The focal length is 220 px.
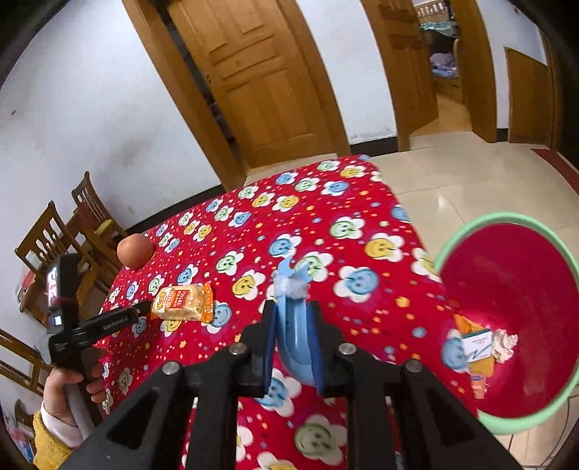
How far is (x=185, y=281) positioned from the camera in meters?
0.279

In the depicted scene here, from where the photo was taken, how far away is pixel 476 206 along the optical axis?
0.815 metres

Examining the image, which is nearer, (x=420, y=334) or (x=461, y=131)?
(x=420, y=334)

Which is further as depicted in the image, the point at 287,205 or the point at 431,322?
the point at 287,205

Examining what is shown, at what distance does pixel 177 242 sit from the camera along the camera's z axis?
0.361m

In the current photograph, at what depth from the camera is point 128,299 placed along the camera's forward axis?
0.306 meters

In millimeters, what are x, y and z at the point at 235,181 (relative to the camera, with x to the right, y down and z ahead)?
(-434, -553, 1665)

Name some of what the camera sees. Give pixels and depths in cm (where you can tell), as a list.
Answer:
- white card (477,344)
- red bin (467,231): 19.9 cm
- blue scrap (294,318): 11.2 cm
- orange snack packet (182,303): 22.2 cm

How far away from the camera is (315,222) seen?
10.38 inches

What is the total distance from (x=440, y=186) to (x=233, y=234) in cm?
119.6

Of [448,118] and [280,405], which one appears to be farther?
[448,118]

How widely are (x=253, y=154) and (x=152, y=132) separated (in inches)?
34.53

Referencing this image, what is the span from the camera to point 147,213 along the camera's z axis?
6.053 feet

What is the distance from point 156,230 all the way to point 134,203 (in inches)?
72.22

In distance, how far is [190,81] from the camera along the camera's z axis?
3.646 feet

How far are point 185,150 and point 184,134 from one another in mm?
133

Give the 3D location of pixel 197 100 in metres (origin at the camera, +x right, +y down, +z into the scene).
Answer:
(-0.662, -1.075, 1.208)

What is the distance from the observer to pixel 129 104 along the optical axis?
1.028 meters
